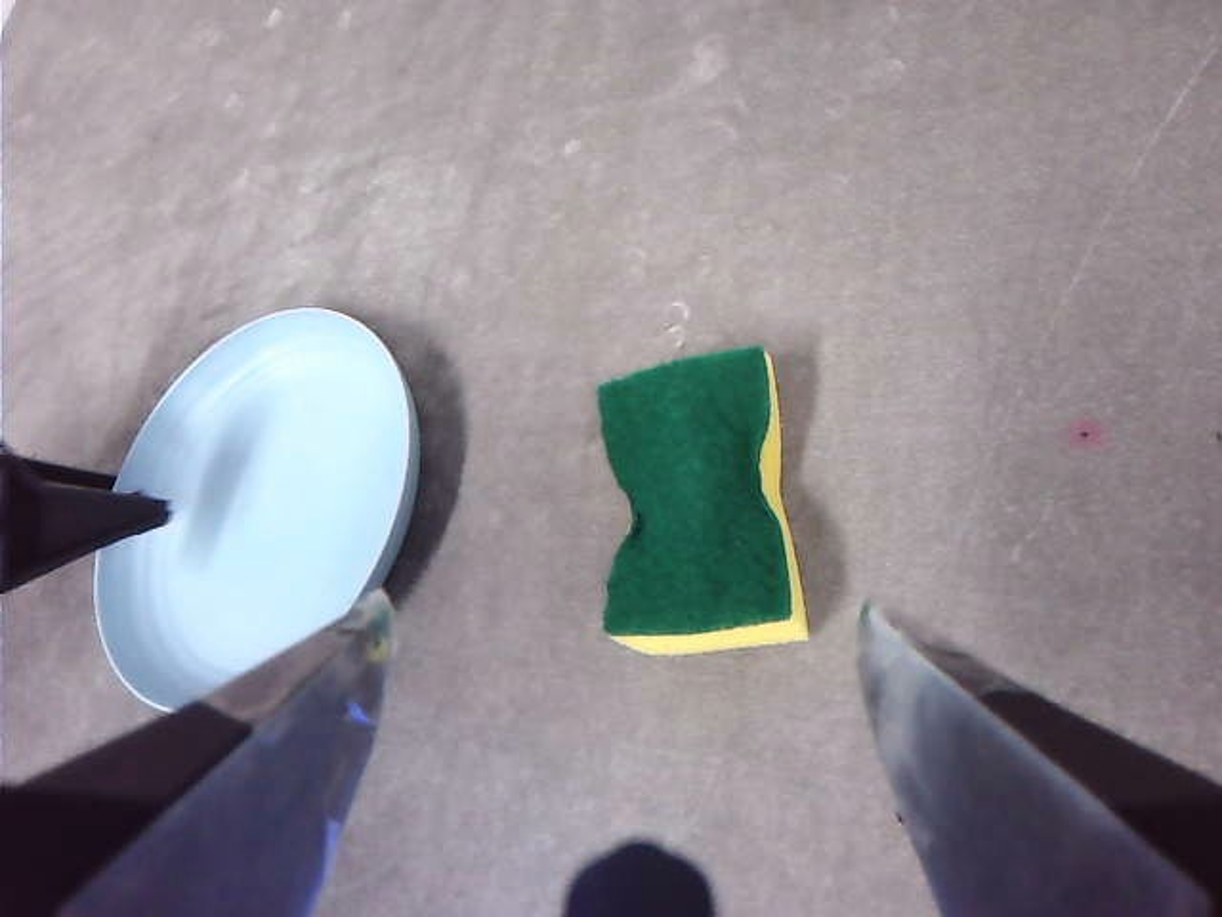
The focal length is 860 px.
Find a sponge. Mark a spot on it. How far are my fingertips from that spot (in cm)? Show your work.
Where the fingertips would meet: at (625, 622), depth ≈ 13.4 cm
Sponge: at (701, 497), depth ≈ 29.6 cm
Ahead = object depth − fingertip depth = 29.6 − 13.4 = 16.2 cm
Right of the fingertips ≈ 2.6 cm
Down from the fingertips ≈ -1.2 cm
Distance = √(ahead² + right² + down²) = √(16.2² + 2.6² + (-1.2)²) = 16.5 cm
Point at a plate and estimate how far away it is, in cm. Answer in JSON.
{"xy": [258, 505], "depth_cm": 43.9}
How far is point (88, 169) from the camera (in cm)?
65.7
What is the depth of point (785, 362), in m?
0.338
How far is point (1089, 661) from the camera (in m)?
0.258
